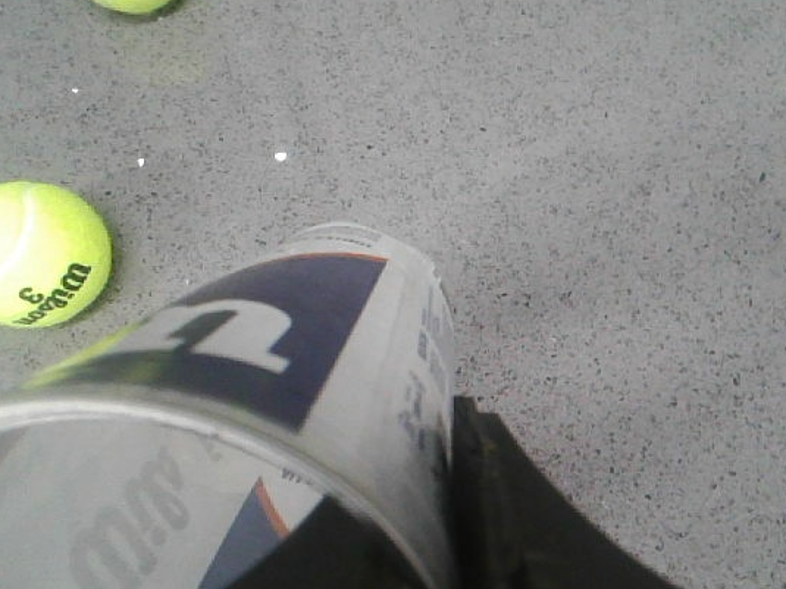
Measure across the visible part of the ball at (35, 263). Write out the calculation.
Real size ≈ 6.4 cm
Edges: (35, 184), (35, 326)
Apparent size = 326 - 184 = 142 px
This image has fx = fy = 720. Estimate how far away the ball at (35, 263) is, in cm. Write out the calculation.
Distance = focal length × real size / apparent size = 720 × 6.4 / 142 = 32.5 cm
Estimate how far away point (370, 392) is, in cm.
10.6
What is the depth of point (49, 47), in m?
0.42
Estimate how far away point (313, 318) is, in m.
0.12
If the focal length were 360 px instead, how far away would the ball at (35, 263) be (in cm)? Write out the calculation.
Distance = focal length × real size / apparent size = 360 × 6.4 / 142 = 16.2 cm
